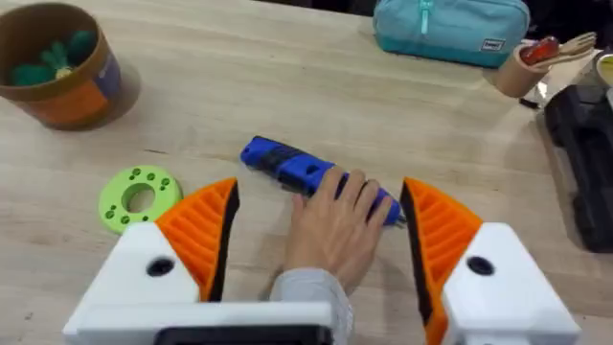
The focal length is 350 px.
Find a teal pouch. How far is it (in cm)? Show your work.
Location: (469, 32)
Endpoints: (375, 34), (525, 34)
Size in the image = 525 - 375 = 150 px
Physical size: about 20.9 cm
Distance from the camera = focal length * physical size / size in the image = 350 * 20.9 / 150 = 48.8 cm
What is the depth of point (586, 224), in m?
0.47
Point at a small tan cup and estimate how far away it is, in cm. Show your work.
Location: (518, 77)
Endpoints: (506, 60), (533, 87)
Size in the image = sqrt((533 - 506)^2 + (87 - 60)^2) = 38 px
Physical size: about 5.6 cm
Distance from the camera = focal length * physical size / size in the image = 350 * 5.6 / 38 = 51.6 cm
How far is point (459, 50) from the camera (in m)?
0.52
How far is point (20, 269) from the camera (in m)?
0.42
